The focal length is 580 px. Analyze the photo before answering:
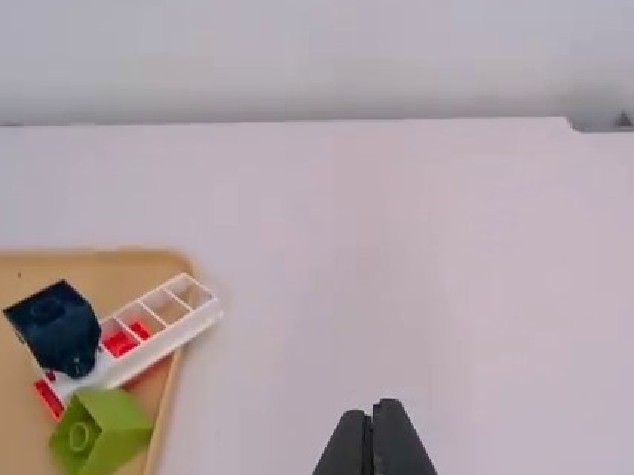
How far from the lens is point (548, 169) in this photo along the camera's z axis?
473 millimetres

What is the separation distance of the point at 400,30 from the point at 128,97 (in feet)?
0.868

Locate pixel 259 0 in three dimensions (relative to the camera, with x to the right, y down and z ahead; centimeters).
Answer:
(-5.0, -20.5, 50.3)

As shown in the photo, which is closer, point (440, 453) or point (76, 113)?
point (440, 453)

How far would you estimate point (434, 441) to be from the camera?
0.977 ft

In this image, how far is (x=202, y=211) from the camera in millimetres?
451

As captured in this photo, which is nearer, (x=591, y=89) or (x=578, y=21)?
(x=578, y=21)

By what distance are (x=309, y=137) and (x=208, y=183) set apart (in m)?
0.105

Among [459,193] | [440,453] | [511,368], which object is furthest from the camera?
[459,193]

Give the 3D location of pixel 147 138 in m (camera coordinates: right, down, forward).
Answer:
(-0.152, -0.090, 0.537)

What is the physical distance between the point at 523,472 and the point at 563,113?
1.312 ft

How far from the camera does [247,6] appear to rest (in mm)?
507

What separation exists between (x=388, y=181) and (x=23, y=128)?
0.347 m

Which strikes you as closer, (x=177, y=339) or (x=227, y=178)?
(x=177, y=339)

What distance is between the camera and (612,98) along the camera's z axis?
0.550 metres

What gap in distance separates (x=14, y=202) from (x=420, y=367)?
34.2 cm

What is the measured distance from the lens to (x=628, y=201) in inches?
17.16

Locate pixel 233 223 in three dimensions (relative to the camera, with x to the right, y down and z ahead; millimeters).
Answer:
(-61, -11, 439)

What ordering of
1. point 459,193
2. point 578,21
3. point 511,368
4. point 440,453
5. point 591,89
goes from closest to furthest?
point 440,453, point 511,368, point 459,193, point 578,21, point 591,89

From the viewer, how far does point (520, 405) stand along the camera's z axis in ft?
1.014

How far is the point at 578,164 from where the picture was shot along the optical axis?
0.477 m

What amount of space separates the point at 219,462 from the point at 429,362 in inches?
4.99

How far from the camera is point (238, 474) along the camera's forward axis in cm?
29.2
